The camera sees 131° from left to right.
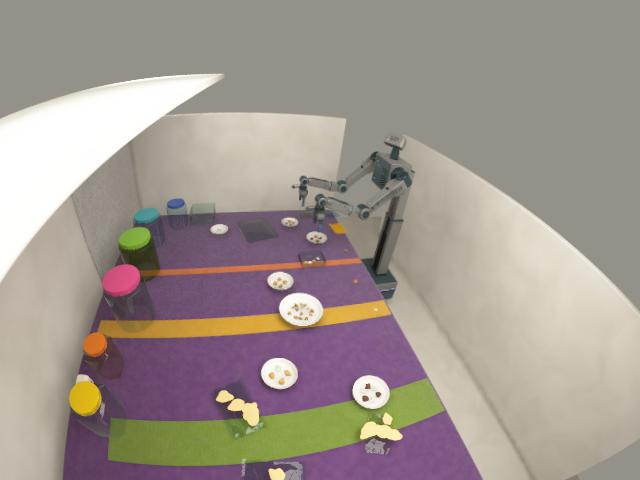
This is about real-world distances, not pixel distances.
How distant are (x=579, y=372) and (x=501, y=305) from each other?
2.871 ft

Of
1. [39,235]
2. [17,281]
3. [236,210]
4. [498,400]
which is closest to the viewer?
[17,281]

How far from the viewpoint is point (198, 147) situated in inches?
100.28

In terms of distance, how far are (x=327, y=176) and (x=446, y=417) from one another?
2658mm

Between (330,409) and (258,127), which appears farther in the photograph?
(258,127)

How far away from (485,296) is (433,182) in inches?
49.82

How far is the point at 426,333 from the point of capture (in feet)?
8.363

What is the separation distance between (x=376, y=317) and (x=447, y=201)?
1476 mm

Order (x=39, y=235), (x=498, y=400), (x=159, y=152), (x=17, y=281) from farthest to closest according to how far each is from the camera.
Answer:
(x=159, y=152)
(x=498, y=400)
(x=39, y=235)
(x=17, y=281)

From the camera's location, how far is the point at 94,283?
1606mm

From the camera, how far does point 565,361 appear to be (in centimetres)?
124.8

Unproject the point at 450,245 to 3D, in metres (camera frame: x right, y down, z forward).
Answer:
(1.260, 0.053, 2.496)

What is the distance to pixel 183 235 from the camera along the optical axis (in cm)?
213.1

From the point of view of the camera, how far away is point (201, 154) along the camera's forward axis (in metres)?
2.598

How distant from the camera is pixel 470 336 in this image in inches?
87.00

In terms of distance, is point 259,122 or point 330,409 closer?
point 330,409

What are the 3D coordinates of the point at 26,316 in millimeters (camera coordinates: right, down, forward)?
(-1451, 378, 789)

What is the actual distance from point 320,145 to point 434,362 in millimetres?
2481

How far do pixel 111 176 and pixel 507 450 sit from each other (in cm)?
409.6

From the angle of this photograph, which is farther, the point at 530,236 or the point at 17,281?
the point at 530,236

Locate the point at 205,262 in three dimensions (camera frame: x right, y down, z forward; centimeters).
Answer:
(-83.0, 16.3, 190.3)

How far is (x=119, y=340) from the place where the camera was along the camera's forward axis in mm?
1228

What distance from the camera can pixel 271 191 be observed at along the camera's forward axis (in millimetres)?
3066
